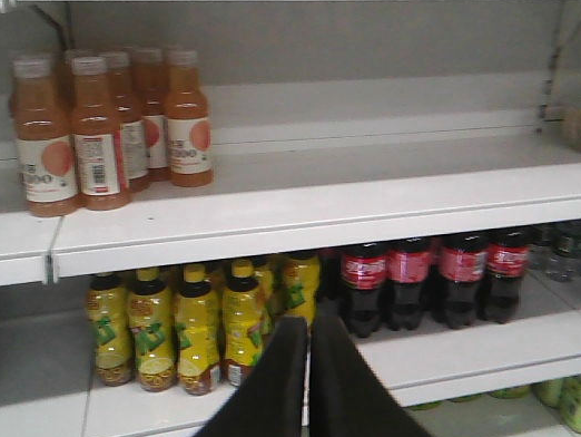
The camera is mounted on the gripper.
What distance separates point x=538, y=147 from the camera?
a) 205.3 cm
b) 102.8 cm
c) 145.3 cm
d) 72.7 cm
b)
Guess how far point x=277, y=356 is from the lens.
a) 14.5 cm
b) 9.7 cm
b)
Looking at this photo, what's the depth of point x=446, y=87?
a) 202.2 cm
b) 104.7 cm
b)
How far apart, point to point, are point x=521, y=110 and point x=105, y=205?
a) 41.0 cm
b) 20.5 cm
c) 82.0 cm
c)
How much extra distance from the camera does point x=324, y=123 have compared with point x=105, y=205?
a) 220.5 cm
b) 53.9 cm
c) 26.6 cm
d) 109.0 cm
c)
